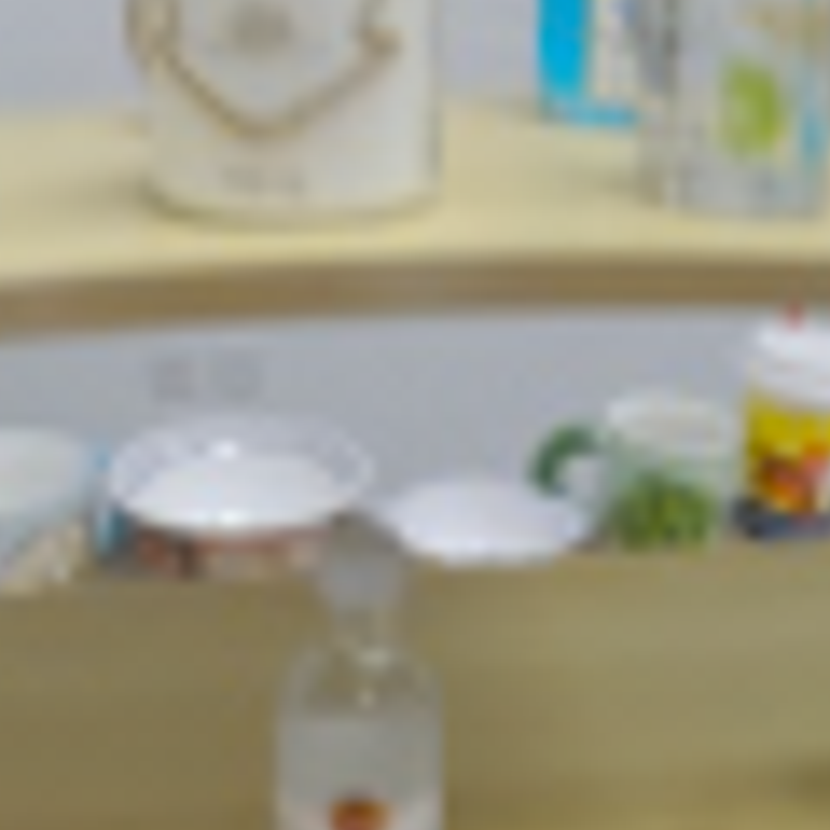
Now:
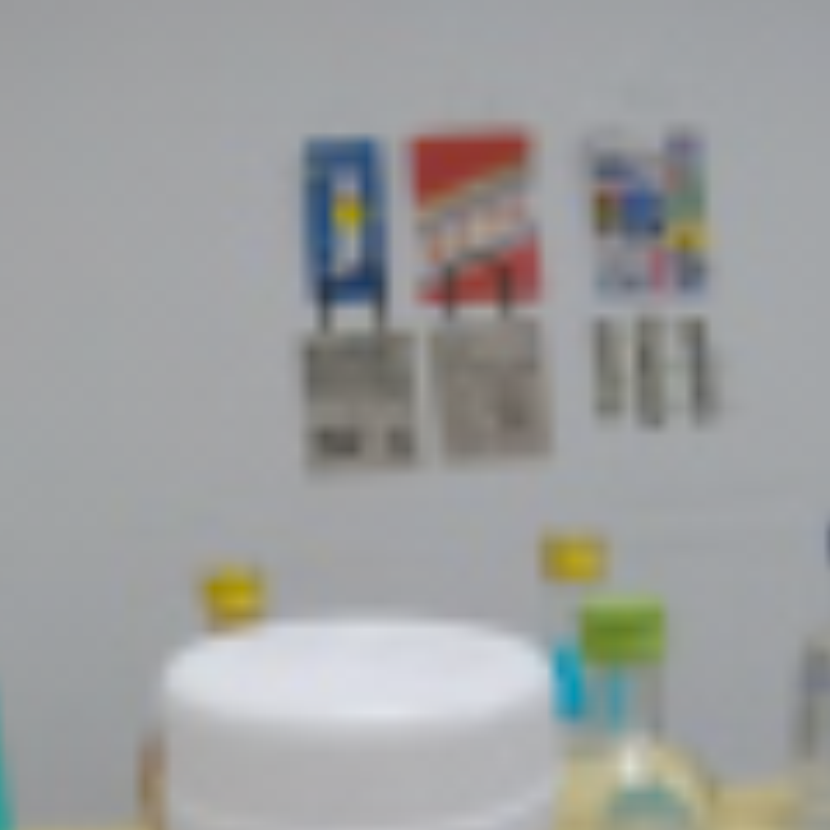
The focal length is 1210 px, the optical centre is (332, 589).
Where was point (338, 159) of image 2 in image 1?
out of view
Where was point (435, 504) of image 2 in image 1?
hidden
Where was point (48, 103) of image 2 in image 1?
out of view
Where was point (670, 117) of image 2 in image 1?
out of view
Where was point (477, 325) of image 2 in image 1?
out of view
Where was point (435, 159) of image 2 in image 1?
out of view
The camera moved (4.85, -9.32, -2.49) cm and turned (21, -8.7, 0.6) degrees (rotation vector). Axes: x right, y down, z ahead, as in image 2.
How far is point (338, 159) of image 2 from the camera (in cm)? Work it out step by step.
Same point in image 1: out of view, so can't triangulate
Estimated depth ≈ 196.9 cm
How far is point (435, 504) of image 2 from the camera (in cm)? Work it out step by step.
Same point in image 1: hidden, so can't triangulate
Estimated depth ≈ 205.7 cm
